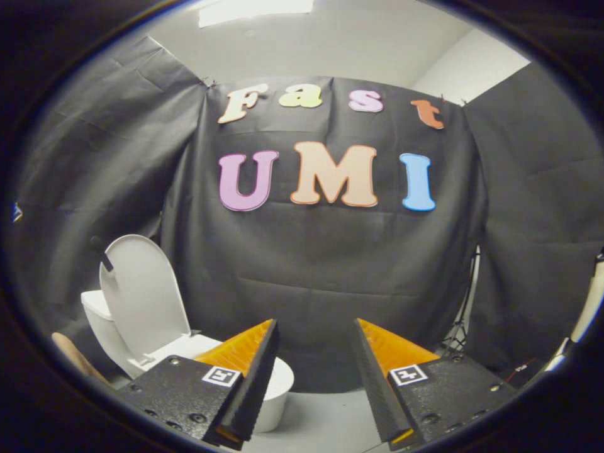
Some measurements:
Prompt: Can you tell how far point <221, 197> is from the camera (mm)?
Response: 741 millimeters.

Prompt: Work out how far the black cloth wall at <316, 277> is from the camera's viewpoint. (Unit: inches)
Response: It's 26 inches away.

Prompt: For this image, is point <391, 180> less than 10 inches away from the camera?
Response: No.

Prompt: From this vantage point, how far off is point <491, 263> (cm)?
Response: The camera is 55 centimeters from point <491, 263>.

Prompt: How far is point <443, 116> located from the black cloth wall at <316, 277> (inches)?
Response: Approximately 43 inches.

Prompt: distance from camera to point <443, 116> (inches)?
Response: 27 inches.

